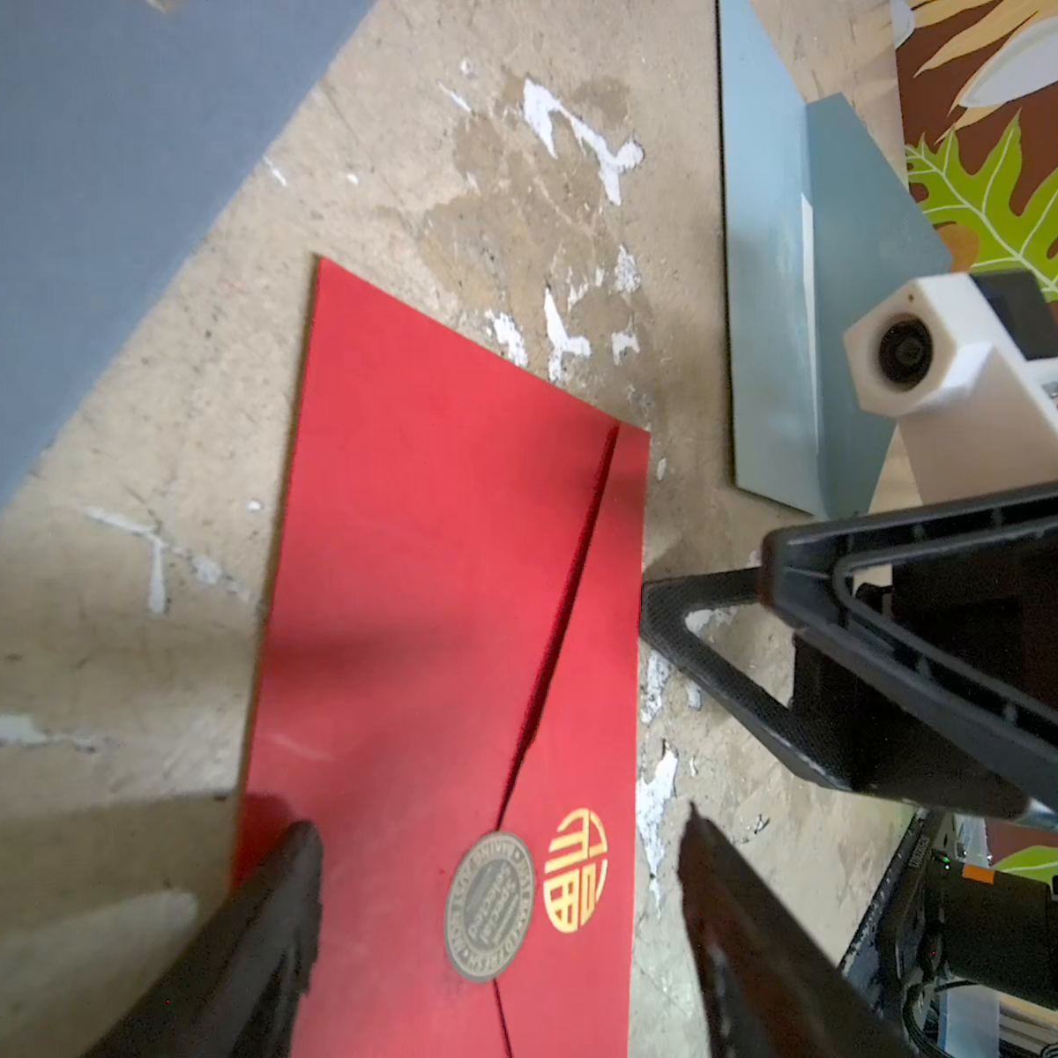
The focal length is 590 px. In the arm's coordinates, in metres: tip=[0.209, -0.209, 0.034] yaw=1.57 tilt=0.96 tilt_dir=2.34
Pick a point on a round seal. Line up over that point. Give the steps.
Round seal: at (488, 906)
Going straight down, the gripper lands at: (415, 818)
Gap right in the picture: about 0.019 m
Gap up in the picture: about -0.021 m
Picture right, in the arm's axes = (cos(yaw), sin(yaw)) = (cos(1.57), sin(1.57)) = (0.001, 1.000)
Picture up, in the arm's axes = (-sin(yaw), cos(yaw)) = (-1.000, 0.001)
Move = gap right * picture right + gap up * picture up = 0.019 * (0.001, 1.000) + (-0.021) * (-1.000, 0.001) = (0.021, 0.019) m
Target = tip + move = (0.209, -0.209) + (0.021, 0.019) = (0.230, -0.190) m
Length of the move = sqrt(0.021^2 + 0.019^2) = 0.028 m
Lined up before moving (within 0.02 m)? 0.028 >= 0.02, so no
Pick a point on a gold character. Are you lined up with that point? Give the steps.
Gold character: at (574, 871)
Going straight down, the gripper lands at: (415, 818)
Gap right in the picture: about 0.048 m
Gap up in the picture: about -0.023 m
Picture right, in the arm's axes = (cos(yaw), sin(yaw)) = (cos(1.57), sin(1.57)) = (0.001, 1.000)
Picture up, in the arm's axes = (-sin(yaw), cos(yaw)) = (-1.000, 0.001)
Move = gap right * picture right + gap up * picture up = 0.048 * (0.001, 1.000) + (-0.023) * (-1.000, 0.001) = (0.023, 0.048) m
Target = tip + move = (0.209, -0.209) + (0.023, 0.048) = (0.232, -0.161) m
Length of the move = sqrt(0.023^2 + 0.048^2) = 0.053 m
Lined up (within 0.02 m)? 0.053 >= 0.02, so no
